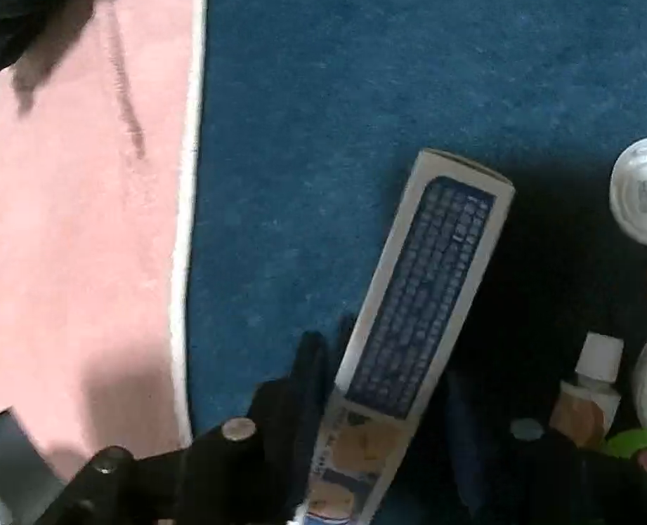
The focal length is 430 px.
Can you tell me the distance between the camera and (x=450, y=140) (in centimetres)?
13.4

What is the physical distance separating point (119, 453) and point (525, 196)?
0.127 meters

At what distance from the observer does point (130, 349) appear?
206 millimetres

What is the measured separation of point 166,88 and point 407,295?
7.38 inches

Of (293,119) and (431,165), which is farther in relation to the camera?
(293,119)

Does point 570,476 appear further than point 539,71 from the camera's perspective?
No

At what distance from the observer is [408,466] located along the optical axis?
0.129 metres

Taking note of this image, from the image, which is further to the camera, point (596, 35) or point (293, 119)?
point (293, 119)

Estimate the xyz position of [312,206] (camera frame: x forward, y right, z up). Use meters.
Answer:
(0.160, -0.004, 0.021)

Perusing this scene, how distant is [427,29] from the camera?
14.0 cm

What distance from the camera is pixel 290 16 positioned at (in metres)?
0.176

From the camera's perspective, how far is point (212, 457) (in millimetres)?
74

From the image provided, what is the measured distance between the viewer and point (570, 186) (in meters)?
0.112

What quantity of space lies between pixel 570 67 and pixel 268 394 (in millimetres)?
132

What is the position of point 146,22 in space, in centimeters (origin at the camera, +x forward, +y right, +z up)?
(24.0, -12.3, 15.7)

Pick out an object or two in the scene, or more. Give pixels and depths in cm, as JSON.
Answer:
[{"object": "blue-and-white toothpaste-style box", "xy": [439, 248], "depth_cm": 10.2}]

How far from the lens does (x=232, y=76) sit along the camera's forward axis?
0.191 metres
